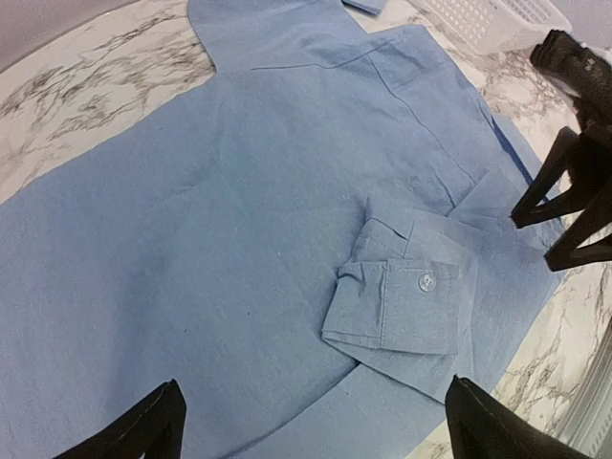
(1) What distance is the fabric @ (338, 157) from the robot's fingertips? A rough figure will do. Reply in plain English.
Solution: The fabric @ (338, 157) is 220 mm away.
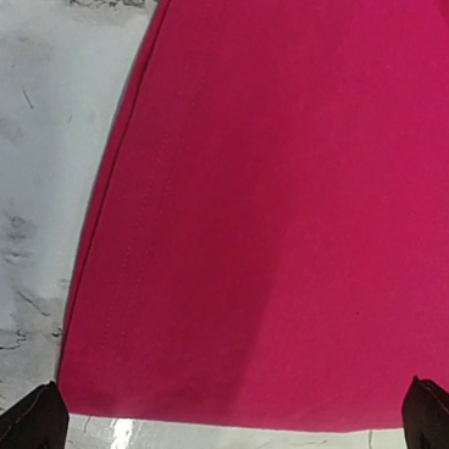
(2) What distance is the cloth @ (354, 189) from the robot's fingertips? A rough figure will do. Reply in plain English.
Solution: The cloth @ (354, 189) is 106 mm away.
